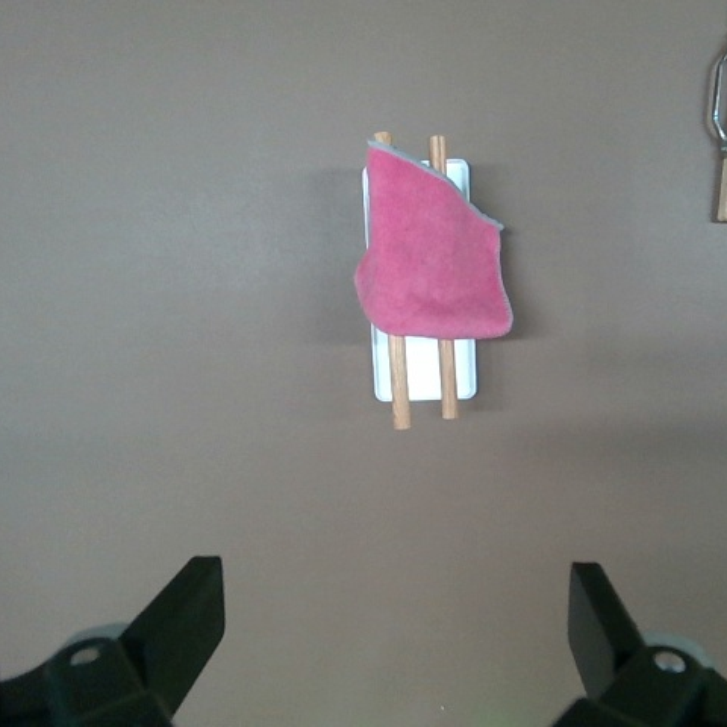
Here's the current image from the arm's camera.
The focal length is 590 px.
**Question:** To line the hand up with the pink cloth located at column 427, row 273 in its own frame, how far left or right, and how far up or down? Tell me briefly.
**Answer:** Move the gripper 0.4 cm right and 11.3 cm up.

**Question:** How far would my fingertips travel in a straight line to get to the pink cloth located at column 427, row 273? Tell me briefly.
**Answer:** Roughly 34.9 cm.

